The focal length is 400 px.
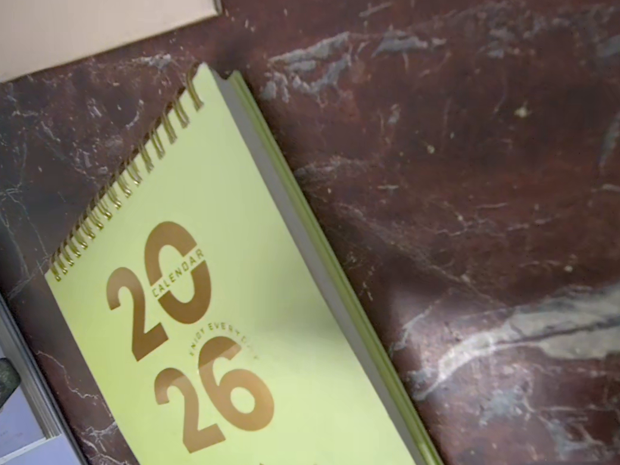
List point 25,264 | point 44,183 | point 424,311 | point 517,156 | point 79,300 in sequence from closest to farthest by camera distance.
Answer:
point 517,156 → point 424,311 → point 79,300 → point 44,183 → point 25,264

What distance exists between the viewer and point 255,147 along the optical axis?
12.9cm

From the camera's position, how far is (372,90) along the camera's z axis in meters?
0.116

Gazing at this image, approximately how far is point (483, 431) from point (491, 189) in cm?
6.8

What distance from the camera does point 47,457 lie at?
297mm

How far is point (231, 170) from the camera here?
5.17 inches

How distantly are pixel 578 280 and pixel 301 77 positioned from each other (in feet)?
0.309

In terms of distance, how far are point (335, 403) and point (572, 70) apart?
10.6cm

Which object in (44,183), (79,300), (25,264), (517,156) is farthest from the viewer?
(25,264)

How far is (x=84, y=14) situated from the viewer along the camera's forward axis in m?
0.175

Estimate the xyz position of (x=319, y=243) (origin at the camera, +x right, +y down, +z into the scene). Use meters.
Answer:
(0.004, 0.004, 0.129)

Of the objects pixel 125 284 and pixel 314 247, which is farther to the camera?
pixel 125 284

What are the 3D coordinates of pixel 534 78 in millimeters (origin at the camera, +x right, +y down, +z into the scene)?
(53, -33, 93)

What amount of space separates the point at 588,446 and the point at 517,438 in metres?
0.018

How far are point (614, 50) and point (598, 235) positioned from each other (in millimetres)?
38

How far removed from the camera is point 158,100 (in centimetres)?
16.6

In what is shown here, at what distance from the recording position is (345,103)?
121 millimetres

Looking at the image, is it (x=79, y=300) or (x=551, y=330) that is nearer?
(x=551, y=330)

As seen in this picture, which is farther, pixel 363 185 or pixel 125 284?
pixel 125 284

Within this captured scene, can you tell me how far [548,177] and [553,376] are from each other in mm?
50

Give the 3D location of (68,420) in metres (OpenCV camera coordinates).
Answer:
(-0.163, 0.121, 0.279)

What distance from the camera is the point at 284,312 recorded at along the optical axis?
130 mm

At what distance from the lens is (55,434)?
27.2 centimetres
